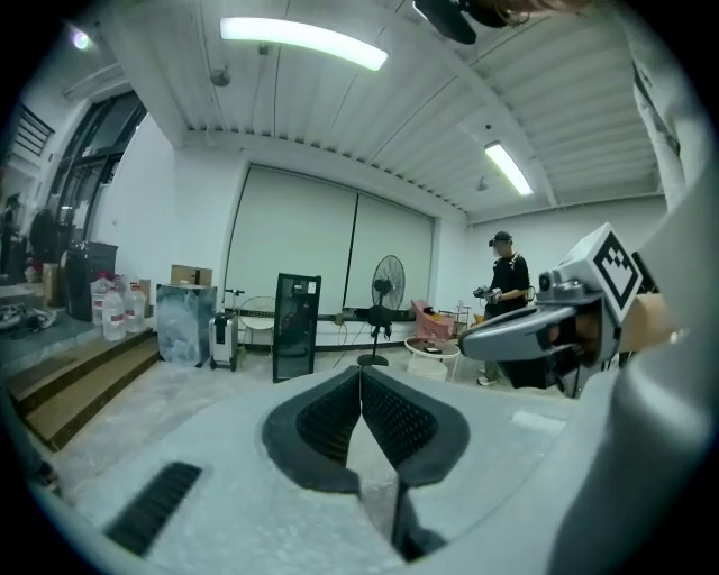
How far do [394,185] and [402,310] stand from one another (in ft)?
7.102

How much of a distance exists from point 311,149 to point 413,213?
6.796 feet

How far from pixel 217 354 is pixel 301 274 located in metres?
1.399

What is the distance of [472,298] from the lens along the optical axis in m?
3.172

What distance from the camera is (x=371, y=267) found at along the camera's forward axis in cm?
269.8

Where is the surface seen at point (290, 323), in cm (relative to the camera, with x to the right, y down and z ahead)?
(-57.3, 36.8, 139.1)

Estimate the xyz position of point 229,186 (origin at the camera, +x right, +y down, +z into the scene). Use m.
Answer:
(-1.561, -1.169, 1.637)

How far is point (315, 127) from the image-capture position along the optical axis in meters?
1.602

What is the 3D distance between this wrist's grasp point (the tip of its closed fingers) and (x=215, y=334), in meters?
1.768

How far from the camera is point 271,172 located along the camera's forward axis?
6.542ft

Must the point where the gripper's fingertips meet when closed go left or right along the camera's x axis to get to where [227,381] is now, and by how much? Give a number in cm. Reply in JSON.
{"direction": "left", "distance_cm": 113.8}

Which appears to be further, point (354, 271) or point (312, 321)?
point (354, 271)

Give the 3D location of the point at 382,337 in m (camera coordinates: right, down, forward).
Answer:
(0.422, 0.911, 2.663)

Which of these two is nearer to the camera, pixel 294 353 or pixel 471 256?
pixel 294 353

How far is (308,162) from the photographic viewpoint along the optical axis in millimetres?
1956

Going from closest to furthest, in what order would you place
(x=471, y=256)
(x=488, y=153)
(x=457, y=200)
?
(x=488, y=153) < (x=457, y=200) < (x=471, y=256)

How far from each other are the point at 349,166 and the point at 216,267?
221.8 cm

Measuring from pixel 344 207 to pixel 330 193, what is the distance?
287 mm

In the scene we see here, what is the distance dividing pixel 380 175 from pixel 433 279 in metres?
2.099

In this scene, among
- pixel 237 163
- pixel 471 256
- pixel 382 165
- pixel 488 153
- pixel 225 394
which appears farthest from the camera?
pixel 471 256

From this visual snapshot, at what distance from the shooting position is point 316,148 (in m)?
1.967

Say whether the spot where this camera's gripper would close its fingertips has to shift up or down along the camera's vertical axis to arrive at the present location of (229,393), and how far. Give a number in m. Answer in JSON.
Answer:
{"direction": "down", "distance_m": 0.839}

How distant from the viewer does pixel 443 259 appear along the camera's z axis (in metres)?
3.094

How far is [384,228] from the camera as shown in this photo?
275.9cm

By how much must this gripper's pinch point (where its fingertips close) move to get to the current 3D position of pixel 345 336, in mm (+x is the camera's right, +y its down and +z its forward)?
(-169, 739, 2266)

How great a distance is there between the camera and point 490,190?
222.6 centimetres

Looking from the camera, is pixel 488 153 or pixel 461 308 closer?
pixel 488 153
